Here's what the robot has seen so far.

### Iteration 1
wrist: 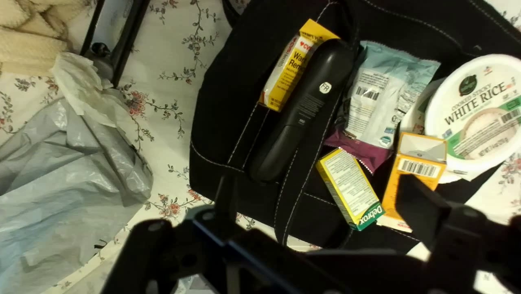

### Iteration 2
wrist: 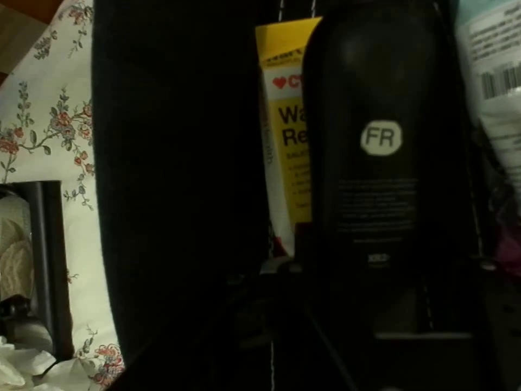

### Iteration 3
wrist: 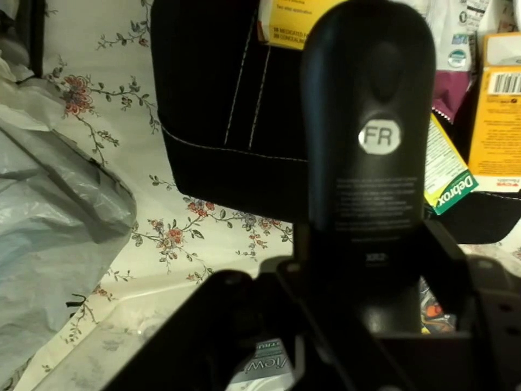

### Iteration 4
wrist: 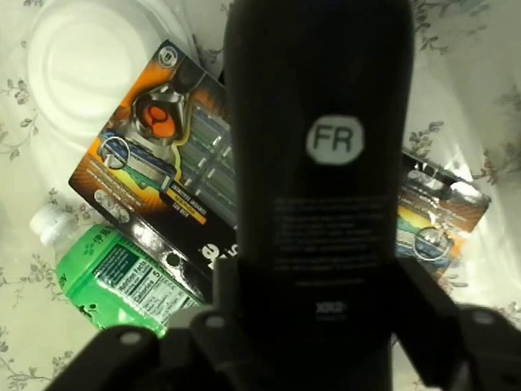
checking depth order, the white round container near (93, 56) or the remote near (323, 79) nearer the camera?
the remote
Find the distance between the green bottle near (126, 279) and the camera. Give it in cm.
approx. 40.1 cm
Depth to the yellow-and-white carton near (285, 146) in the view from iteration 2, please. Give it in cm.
approx. 16.2 cm
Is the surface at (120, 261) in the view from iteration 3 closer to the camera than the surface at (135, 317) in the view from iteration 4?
no
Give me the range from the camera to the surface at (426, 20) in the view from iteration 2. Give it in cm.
approx. 12.9 cm
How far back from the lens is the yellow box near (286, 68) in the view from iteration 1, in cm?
approx. 34.1 cm
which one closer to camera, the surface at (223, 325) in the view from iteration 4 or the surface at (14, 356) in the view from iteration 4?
the surface at (223, 325) in the view from iteration 4
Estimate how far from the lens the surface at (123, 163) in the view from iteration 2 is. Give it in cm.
approx. 15.7 cm
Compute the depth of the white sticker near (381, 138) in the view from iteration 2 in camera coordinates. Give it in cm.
approx. 13.1 cm
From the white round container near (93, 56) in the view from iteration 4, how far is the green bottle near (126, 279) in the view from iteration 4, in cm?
approx. 16.1 cm
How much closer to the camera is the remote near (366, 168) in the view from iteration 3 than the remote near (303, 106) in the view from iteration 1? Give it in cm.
20.2 cm
